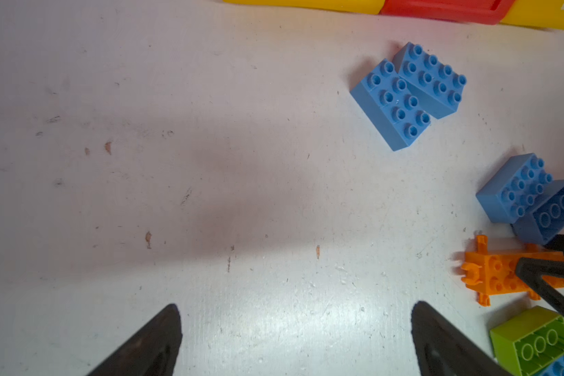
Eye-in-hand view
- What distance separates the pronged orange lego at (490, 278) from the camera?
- around 8 inches
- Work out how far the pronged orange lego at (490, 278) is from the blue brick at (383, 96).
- around 7 inches
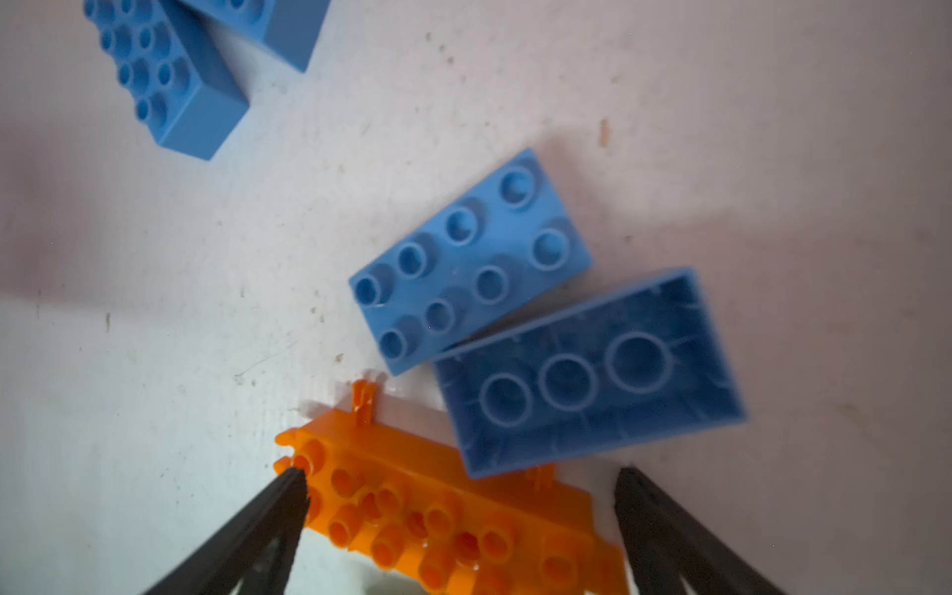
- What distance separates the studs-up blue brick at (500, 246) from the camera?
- around 3 inches
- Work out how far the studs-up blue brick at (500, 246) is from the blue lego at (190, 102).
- around 5 inches
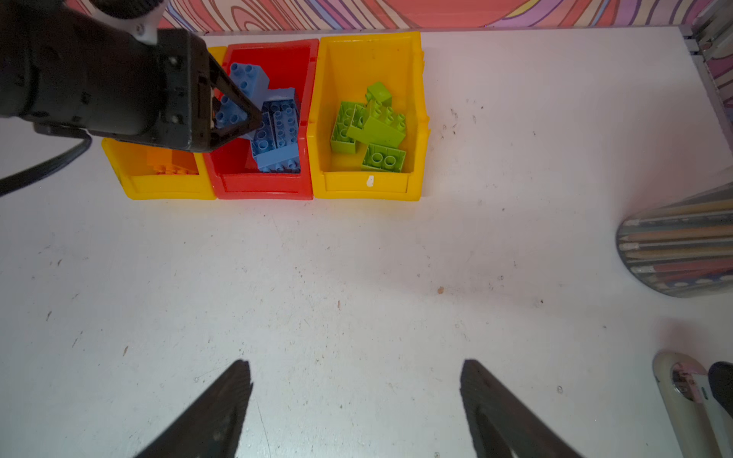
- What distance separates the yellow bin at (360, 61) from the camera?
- around 13 inches
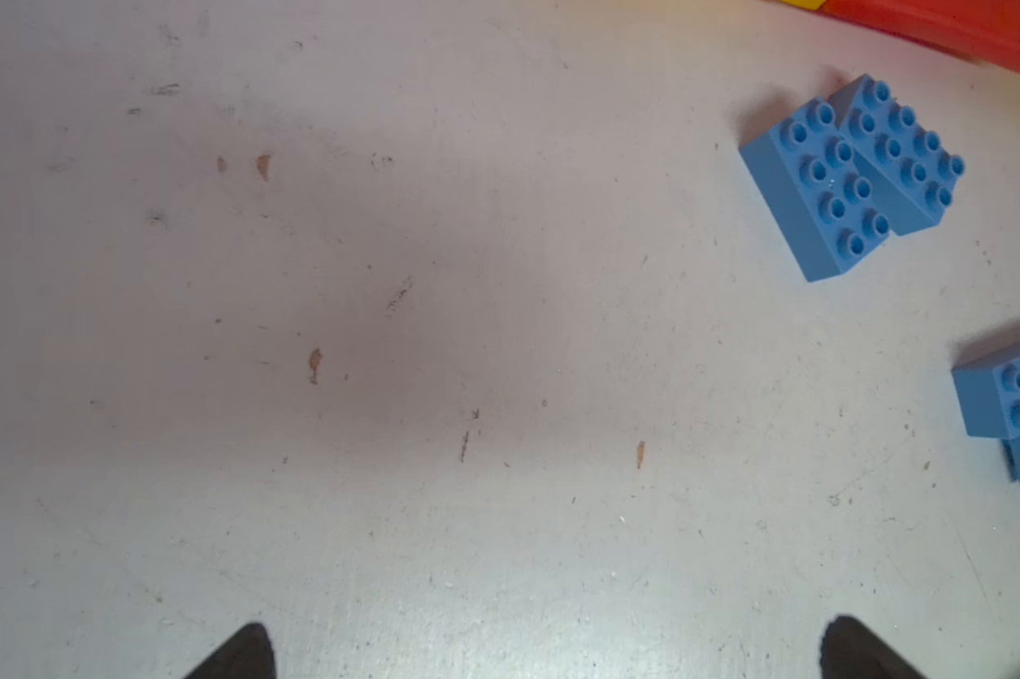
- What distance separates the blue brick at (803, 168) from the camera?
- around 9 inches
